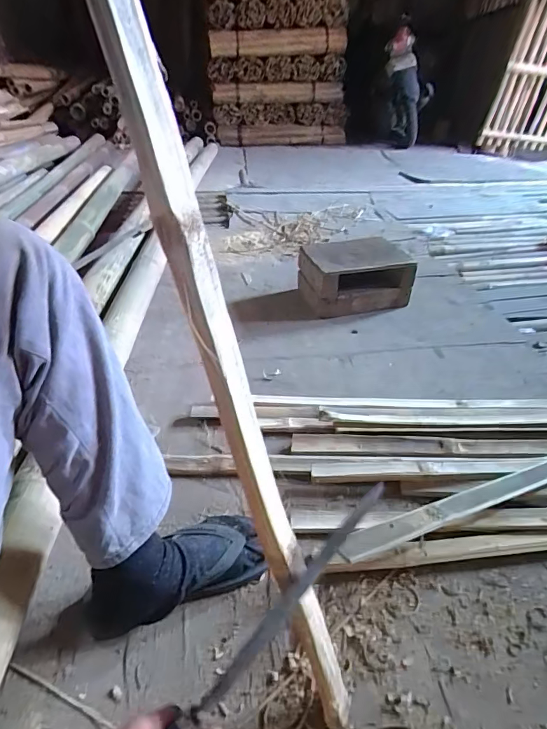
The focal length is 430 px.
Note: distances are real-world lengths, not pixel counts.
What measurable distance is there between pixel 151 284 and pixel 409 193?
5.779 feet

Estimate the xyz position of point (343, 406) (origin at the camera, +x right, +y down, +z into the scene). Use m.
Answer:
(0.138, 0.082, 0.849)

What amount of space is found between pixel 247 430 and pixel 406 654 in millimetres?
395

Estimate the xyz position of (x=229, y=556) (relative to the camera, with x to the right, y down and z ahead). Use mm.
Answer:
(-56, 246, 552)

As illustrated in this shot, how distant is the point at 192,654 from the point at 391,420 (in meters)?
0.49

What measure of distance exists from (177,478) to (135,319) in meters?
0.48

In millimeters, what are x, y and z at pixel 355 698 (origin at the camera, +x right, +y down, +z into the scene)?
(90, 366, 473)

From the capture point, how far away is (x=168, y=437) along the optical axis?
2.629 ft

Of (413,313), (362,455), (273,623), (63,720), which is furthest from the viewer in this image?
(413,313)

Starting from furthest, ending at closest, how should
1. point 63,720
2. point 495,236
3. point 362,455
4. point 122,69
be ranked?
point 495,236, point 362,455, point 63,720, point 122,69

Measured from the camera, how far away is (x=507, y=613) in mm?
552

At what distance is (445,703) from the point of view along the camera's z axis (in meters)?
0.47

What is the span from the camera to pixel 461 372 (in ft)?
3.24

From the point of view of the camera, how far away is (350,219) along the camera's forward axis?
6.298 ft

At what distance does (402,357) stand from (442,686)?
2.169 ft

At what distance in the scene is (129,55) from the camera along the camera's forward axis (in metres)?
0.23

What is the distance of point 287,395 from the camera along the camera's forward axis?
86.5 cm

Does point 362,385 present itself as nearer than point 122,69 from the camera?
No

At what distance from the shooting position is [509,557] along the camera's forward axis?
24.01 inches

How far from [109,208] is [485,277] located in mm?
1681

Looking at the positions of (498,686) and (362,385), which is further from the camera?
(362,385)

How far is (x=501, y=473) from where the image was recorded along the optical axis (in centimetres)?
67.8
